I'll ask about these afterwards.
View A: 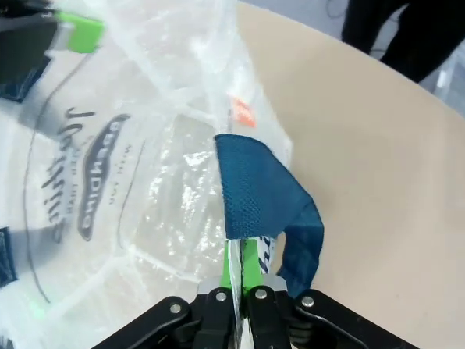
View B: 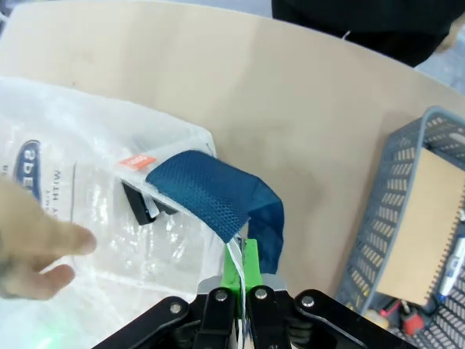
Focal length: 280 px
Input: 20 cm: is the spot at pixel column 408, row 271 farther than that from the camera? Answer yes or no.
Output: Yes.
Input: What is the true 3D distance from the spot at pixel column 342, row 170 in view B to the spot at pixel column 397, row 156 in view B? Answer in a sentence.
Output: The distance of the spot at pixel column 342, row 170 in view B from the spot at pixel column 397, row 156 in view B is about 8.8 cm.
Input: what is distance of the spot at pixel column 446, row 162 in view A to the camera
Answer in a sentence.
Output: Looking through the camera, the spot at pixel column 446, row 162 in view A is about 32.5 cm away.
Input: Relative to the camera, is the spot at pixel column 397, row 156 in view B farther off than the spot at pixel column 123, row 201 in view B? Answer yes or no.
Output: No.
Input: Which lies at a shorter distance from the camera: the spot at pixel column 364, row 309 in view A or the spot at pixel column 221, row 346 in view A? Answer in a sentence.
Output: Of the two, the spot at pixel column 364, row 309 in view A and the spot at pixel column 221, row 346 in view A, the one nearest the camera is the spot at pixel column 221, row 346 in view A.
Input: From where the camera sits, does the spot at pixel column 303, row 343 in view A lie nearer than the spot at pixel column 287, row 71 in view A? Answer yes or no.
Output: Yes.
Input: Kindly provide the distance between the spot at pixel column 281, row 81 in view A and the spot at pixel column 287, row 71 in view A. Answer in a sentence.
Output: The Euclidean distance from the spot at pixel column 281, row 81 in view A to the spot at pixel column 287, row 71 in view A measures 1.8 cm.
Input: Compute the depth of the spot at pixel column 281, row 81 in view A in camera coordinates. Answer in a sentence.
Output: The spot at pixel column 281, row 81 in view A sits 36.7 cm from the camera.
